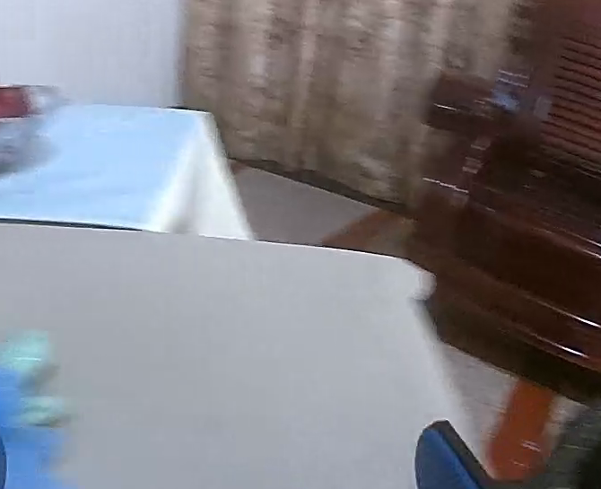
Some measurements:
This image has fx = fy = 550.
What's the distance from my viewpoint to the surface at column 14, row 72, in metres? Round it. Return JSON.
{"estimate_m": 1.79}
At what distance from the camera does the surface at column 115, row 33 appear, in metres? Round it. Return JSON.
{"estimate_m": 2.17}
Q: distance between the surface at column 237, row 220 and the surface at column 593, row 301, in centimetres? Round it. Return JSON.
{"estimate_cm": 80}
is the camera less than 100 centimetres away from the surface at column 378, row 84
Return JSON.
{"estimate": false}
